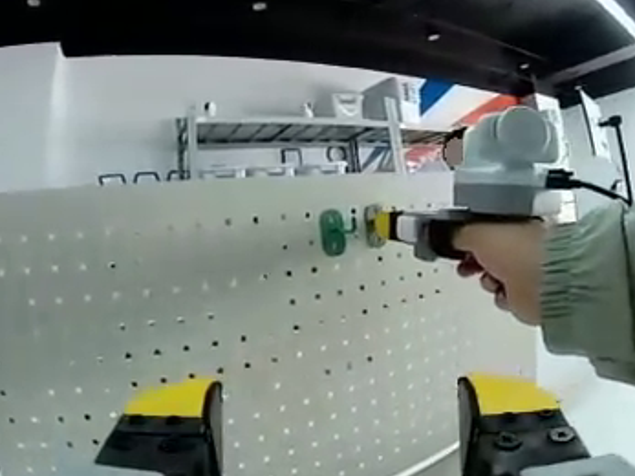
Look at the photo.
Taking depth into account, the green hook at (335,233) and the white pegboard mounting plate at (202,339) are 159 millimeters apart.
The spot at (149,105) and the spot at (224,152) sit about 689 millimeters from each other.
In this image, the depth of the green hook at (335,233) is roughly 373 millimeters.
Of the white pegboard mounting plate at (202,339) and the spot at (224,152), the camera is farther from the spot at (224,152).
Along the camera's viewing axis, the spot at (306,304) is 359 millimeters out.
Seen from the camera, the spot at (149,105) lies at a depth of 2560 millimeters.
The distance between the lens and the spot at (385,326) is 398 millimeters.
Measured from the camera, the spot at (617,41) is 3277 millimeters away.
